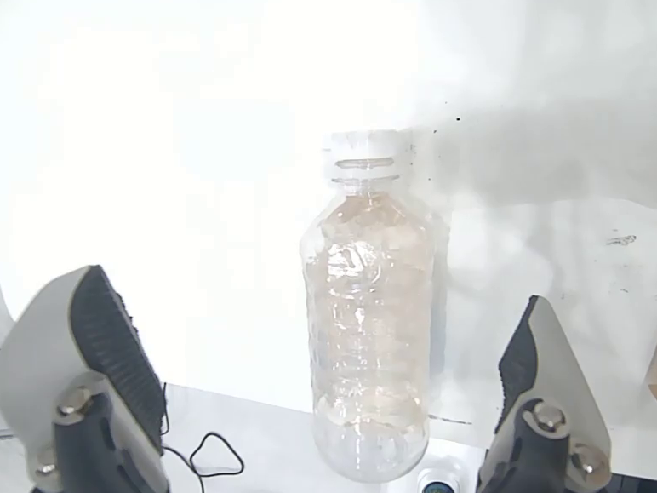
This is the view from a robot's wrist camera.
Estimate the actual length of the bottle seen at (368, 252).
7.4 in

How wide is the bottle seen at (368, 252) from the gripper's point of view?
2.5 in

Please tell me the depth of the bottle seen at (368, 252) as seen from the camera.
7.6 in

What's the depth of the white plastic cap seen at (394, 143) in this frame?
8.0 in

